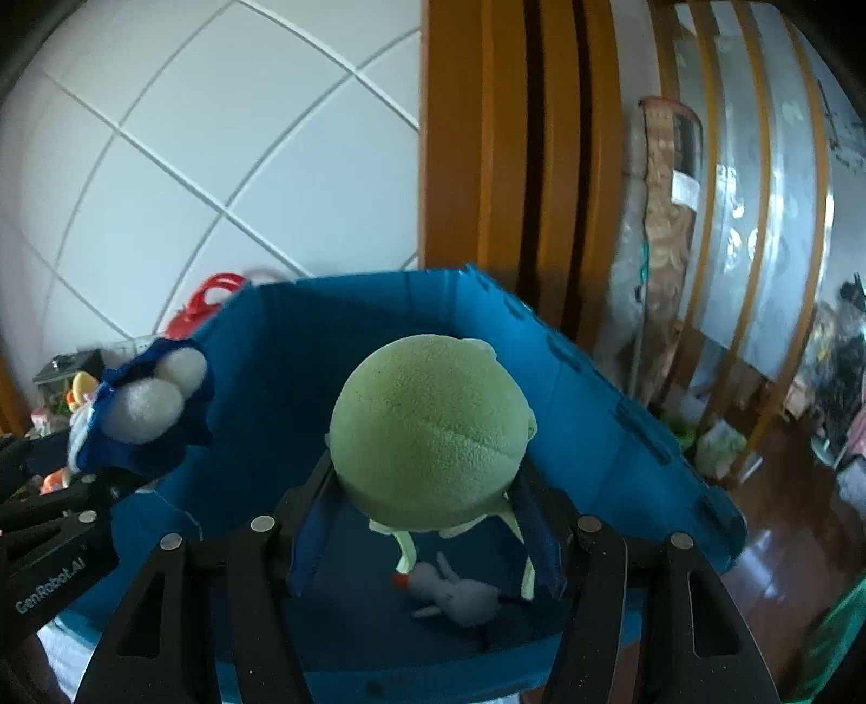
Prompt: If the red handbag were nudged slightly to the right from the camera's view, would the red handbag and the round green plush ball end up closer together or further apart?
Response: Closer together

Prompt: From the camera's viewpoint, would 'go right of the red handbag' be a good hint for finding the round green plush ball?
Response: Yes

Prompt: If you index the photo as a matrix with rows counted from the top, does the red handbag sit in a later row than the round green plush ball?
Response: No

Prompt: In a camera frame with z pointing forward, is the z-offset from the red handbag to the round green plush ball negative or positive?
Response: Negative

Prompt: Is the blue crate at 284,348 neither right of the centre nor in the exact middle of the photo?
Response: Yes

